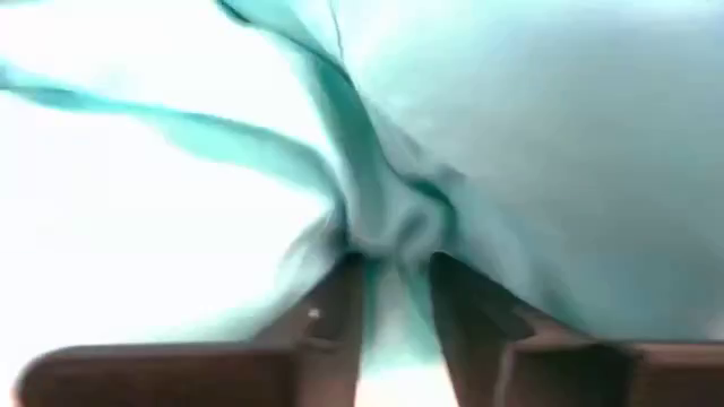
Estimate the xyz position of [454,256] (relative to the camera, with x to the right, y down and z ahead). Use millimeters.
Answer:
(26, 15, 105)

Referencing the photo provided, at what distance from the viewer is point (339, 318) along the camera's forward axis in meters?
0.067

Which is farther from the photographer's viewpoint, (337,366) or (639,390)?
(337,366)

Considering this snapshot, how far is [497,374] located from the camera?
0.064 m

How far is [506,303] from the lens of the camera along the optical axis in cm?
7.3

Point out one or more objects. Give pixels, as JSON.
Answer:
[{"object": "teal garment", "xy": [379, 227]}]

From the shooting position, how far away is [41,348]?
0.114 m

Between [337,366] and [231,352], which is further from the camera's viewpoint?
[337,366]

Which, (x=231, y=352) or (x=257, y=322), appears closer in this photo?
(x=231, y=352)

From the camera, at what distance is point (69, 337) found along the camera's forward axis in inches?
4.42

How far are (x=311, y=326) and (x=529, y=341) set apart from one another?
0.036 meters

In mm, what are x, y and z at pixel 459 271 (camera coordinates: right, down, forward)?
(23, 16, 87)

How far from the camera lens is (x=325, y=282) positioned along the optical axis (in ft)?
0.269

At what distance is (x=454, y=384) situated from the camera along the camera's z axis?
0.279 feet

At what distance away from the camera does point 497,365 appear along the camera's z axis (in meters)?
0.064

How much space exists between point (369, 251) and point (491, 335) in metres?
0.042
